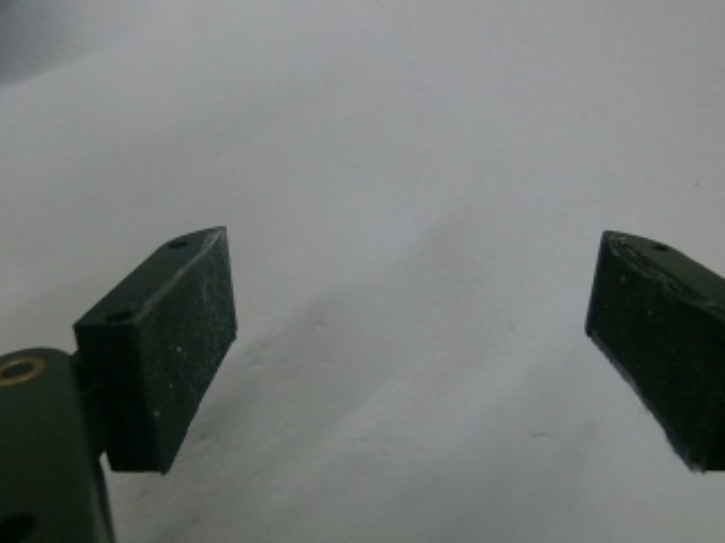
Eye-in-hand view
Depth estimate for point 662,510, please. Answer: Around 13.0 cm.
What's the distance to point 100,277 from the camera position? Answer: 13.3 cm.
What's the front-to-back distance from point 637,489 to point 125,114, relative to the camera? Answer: 2.4 cm more distance.
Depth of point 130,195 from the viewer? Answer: 14.4 cm.
